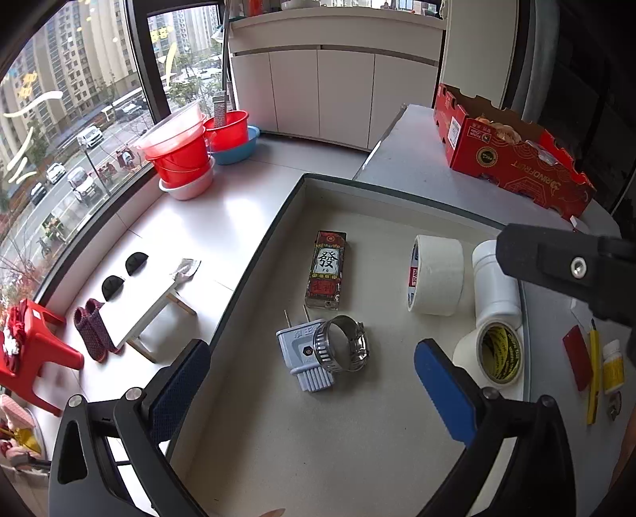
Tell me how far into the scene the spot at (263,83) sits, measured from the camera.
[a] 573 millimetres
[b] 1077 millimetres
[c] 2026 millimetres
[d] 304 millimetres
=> b
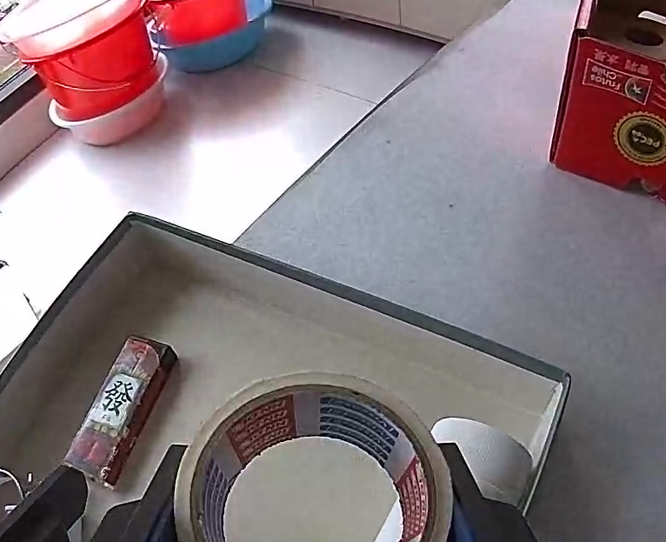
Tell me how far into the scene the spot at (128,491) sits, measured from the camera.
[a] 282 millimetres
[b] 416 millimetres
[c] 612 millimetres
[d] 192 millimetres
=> d
